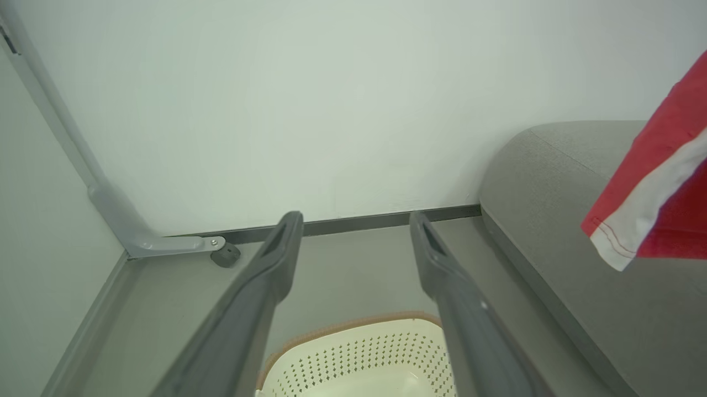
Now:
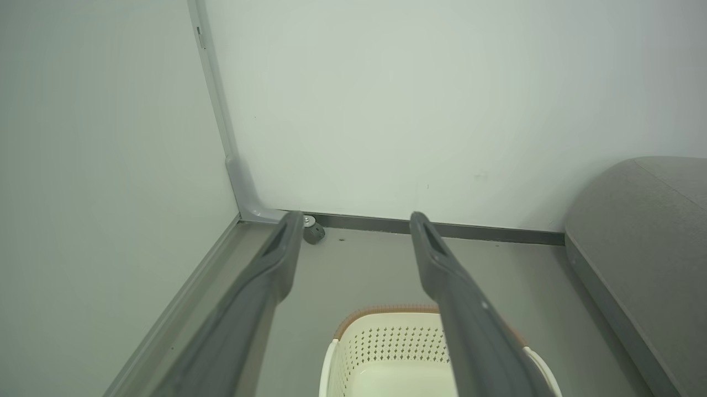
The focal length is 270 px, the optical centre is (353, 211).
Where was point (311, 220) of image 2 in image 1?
[220, 241]
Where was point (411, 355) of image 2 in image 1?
[356, 367]
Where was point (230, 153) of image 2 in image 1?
[94, 181]
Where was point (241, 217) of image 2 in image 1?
[129, 255]
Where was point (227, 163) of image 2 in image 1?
[92, 195]
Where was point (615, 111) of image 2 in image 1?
[508, 83]
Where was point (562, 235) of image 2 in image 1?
[478, 206]
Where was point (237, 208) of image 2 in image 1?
[121, 245]
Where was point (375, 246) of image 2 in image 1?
[300, 254]
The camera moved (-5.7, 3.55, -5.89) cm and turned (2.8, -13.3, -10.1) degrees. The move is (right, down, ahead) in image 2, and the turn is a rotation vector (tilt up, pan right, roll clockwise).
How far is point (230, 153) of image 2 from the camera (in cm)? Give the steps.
Same point in image 1: (94, 181)
Lens distortion: too large to triangulate
Depth by eye ≈ 68.5 cm
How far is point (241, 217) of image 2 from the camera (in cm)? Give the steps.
Same point in image 1: (129, 255)
Lens distortion: too large to triangulate
Depth by eye ≈ 77.5 cm
